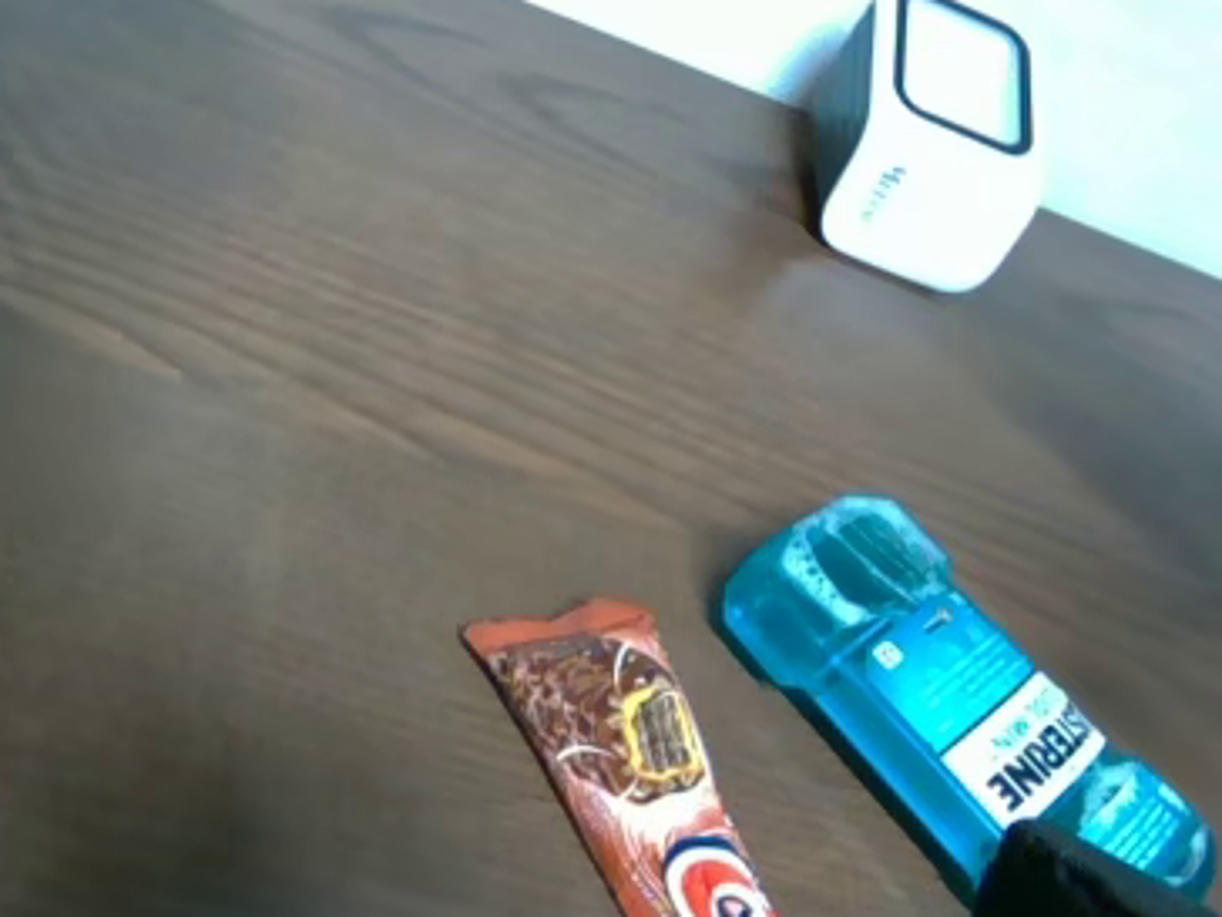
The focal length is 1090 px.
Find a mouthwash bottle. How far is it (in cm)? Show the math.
Position in the image: (857, 626)
Edges: (896, 801), (1036, 666)
Apparent span = sqrt((1036 - 896)**2 + (801 - 666)**2) = 194 px
Actual span ~ 5.4 cm
Depth = focal length * actual span / apparent span = 1090 * 5.4 / 194 = 30.3 cm
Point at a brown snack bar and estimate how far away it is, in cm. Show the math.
Position in the image: (582, 673)
Edges: (621, 902), (737, 834)
Apparent span = sqrt((737 - 621)**2 + (902 - 834)**2) = 134 px
Actual span ~ 3.1 cm
Depth = focal length * actual span / apparent span = 1090 * 3.1 / 134 = 25.2 cm
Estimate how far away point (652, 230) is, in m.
0.45
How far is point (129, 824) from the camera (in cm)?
22.5
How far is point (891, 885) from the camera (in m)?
0.28
